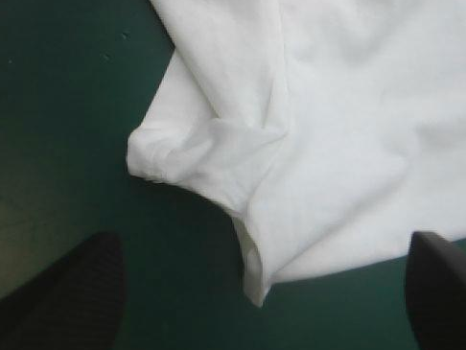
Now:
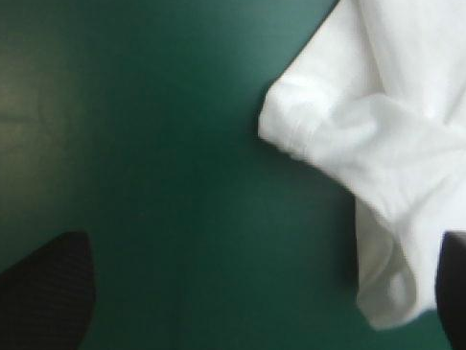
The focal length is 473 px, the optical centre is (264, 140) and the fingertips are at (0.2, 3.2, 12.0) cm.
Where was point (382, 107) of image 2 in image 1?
[213, 127]
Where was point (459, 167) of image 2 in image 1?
[279, 156]
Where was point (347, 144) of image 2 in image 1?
[192, 160]
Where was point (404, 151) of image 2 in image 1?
[232, 154]
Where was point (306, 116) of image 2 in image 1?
[160, 148]
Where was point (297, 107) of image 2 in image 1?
[153, 144]
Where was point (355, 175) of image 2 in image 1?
[201, 182]
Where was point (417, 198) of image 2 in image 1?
[252, 187]
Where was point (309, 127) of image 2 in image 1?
[161, 155]
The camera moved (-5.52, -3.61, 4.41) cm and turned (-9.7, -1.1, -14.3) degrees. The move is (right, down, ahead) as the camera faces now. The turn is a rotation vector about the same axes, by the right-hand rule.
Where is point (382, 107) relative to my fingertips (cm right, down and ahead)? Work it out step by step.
Same point in image 1: (213, 127)
Lens distortion: small
Without the rotation = (213, 127) rotated by (9.7, 1.1, 14.3) degrees = (236, 35)
Parallax in x = 236 − 382 = -146 px
Pixels from centre = 236 − 264 = -28 px
Depth = (focal length × move right − pixels from centre × move ahead) / parallax = (473 × (-5.52) − (-28) × 4.41) / (-146) = (-2610.96 − (-123.48)) / (-146) = -2487.48 / (-146) = 17.0 cm
Right of the camera = (x − centre x) × depth / focal length = (382 − 264) × 17.0 / 473 = 4.2 cm
Down from the camera = (y − centre y) × depth / focal length = (107 − 140) × 17.0 / 473 = -1.2 cm
Offset = (right, down, depth) − fingertips = (4.2, -1.2, 17.0) − (0.2, 3.2, 12.0) = (4.0, -4.4, 5.0) cm
Between the fingers? no
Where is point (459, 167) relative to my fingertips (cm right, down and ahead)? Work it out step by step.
Same point in image 1: (279, 156)
Lens distortion: small
Without the rotation = (279, 156) rotated by (9.7, 1.1, 14.3) degrees = (294, 81)
Parallax in x = 294 − 459 = -165 px
Pixels from centre = 294 − 264 = 30 px
Depth = (focal length × move right − pixels from centre × move ahead) / parallax = (473 × (-5.52) − 30 × 4.41) / (-165) = (-2610.96 − 132.3) / (-165) = -2743.26 / (-165) = 16.6 cm
Right of the camera = (x − centre x) × depth / focal length = (459 − 264) × 16.6 / 473 = 6.8 cm
Down from the camera = (y − centre y) × depth / focal length = (167 − 140) × 16.6 / 473 = 0.9 cm
Offset = (right, down, depth) − fingertips = (6.8, 0.9, 16.6) − (0.2, 3.2, 12.0) = (6.6, -2.3, 4.6) cm
Between the fingers? no
